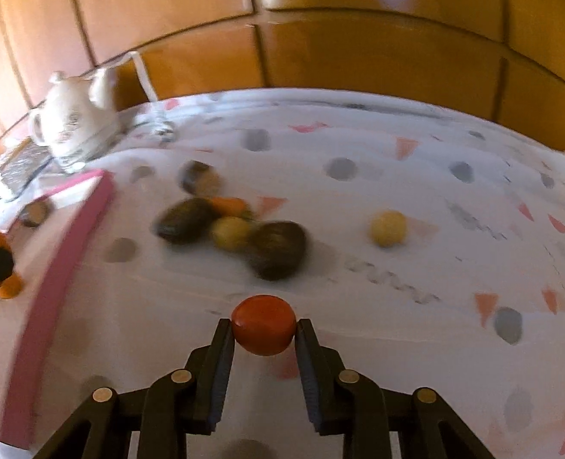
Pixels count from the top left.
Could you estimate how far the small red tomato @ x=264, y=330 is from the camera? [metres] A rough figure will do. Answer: 0.11 m
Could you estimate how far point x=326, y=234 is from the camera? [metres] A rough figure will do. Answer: 0.20 m
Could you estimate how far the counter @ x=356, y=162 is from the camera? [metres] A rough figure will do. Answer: 0.25 m
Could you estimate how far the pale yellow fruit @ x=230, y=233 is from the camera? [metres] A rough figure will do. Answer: 0.18 m
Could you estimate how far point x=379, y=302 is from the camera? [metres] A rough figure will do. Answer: 0.15 m
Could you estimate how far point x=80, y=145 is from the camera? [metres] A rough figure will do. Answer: 0.34 m
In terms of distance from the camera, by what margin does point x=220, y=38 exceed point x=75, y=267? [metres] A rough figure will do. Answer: 0.16 m
